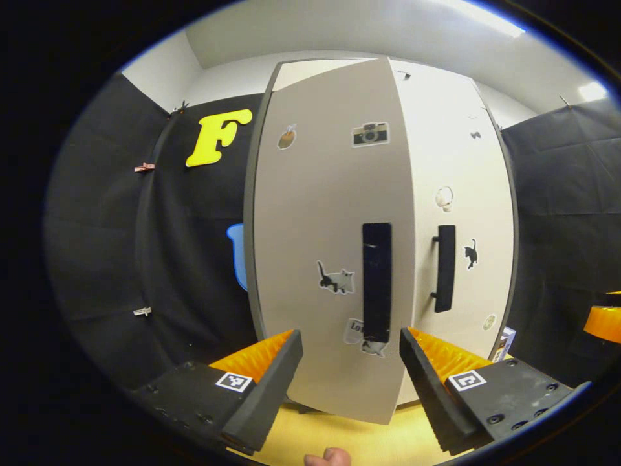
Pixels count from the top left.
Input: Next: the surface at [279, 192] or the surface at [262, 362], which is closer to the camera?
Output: The surface at [262, 362]
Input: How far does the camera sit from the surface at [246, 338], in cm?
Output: Approx. 79.9 centimeters
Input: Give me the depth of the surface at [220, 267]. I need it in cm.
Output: Approx. 80.1 centimeters
